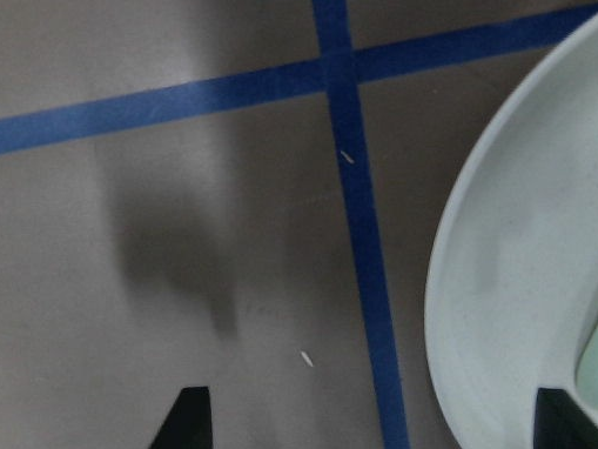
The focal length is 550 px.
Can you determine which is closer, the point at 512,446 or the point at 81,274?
the point at 81,274

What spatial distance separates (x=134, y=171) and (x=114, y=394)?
8.6 centimetres

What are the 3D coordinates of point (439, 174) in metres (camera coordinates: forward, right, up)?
(0.187, 0.049, 0.017)

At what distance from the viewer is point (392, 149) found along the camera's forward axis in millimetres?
184

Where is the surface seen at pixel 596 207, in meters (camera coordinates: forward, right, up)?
(0.195, 0.108, 0.006)

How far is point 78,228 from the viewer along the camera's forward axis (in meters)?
0.19

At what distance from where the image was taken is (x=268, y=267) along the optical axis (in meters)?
0.20

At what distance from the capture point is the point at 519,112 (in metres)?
0.18

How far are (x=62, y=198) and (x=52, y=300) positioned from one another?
0.04 m

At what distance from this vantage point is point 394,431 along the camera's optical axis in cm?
21.9

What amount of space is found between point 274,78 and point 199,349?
3.97 inches

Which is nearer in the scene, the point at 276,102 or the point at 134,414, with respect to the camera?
the point at 276,102

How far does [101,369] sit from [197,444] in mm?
88

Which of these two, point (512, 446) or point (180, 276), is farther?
point (512, 446)

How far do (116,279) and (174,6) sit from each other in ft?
0.30

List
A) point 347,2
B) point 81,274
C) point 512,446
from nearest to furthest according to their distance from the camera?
1. point 347,2
2. point 81,274
3. point 512,446

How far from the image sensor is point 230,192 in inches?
7.33

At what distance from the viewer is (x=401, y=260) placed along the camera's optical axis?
19.6 cm

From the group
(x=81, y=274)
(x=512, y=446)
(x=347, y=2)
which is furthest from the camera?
(x=512, y=446)

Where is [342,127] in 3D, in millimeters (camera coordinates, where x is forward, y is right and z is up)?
(181, 14, 32)

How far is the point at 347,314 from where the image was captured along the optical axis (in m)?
0.20

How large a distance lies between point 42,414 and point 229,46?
0.15 m

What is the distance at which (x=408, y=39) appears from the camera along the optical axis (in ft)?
0.57
